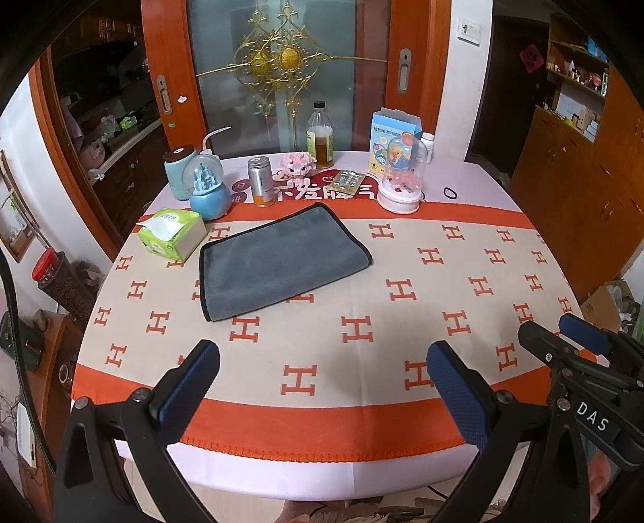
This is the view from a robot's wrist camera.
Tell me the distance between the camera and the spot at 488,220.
53.6 cm.

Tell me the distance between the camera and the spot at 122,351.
32.5 cm.

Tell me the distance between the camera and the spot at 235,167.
70.9 cm.

